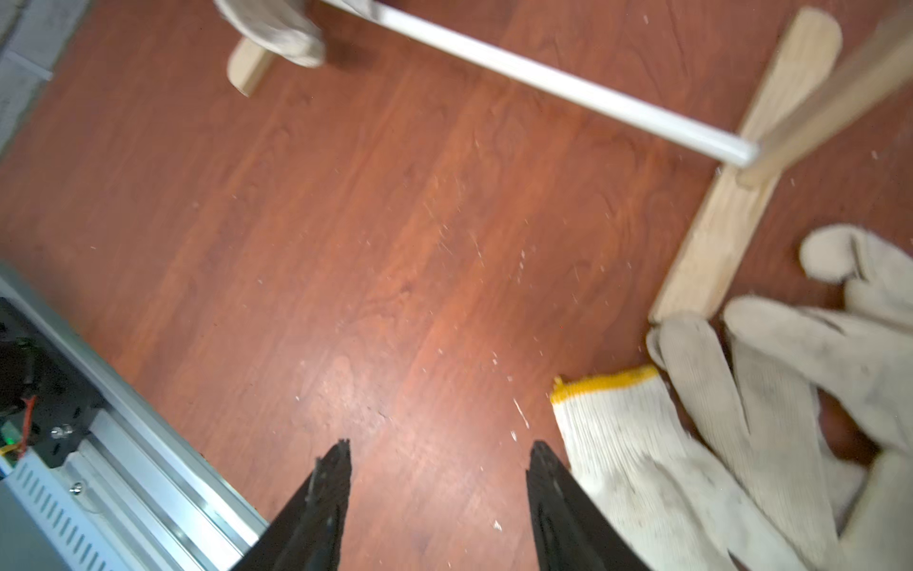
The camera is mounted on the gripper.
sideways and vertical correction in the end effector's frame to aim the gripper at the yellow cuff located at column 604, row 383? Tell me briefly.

Go 106 mm to the right and 62 mm down.

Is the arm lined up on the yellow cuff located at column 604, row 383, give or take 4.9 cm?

No.

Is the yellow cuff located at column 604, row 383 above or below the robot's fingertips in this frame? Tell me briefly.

In the frame, the yellow cuff located at column 604, row 383 is above the robot's fingertips.

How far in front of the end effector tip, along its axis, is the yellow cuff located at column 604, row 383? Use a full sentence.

Depth-wise, along the approach, the yellow cuff located at column 604, row 383 lies in front of the fingers by 97 mm.

